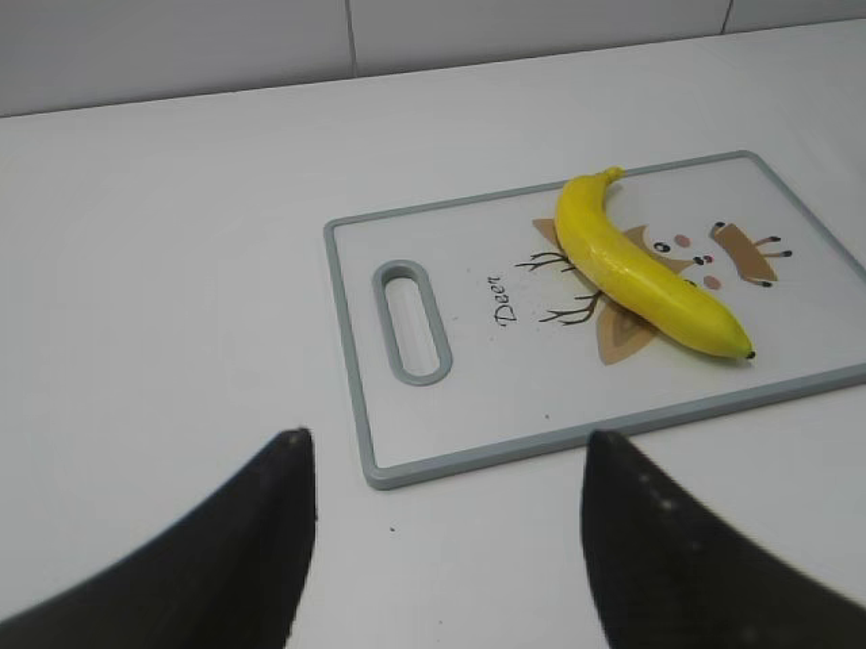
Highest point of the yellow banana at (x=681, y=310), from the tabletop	41 millimeters.
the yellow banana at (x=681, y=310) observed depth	415 millimeters.
